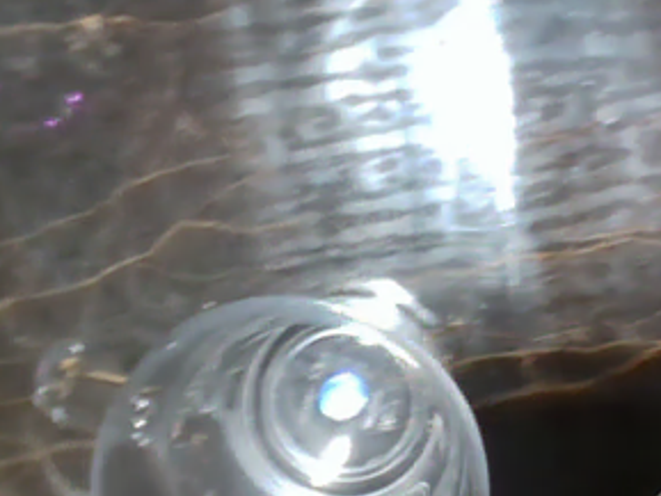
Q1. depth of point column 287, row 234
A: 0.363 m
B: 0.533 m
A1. A

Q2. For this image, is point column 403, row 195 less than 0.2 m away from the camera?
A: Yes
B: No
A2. B

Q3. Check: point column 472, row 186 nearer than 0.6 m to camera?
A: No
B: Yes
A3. B

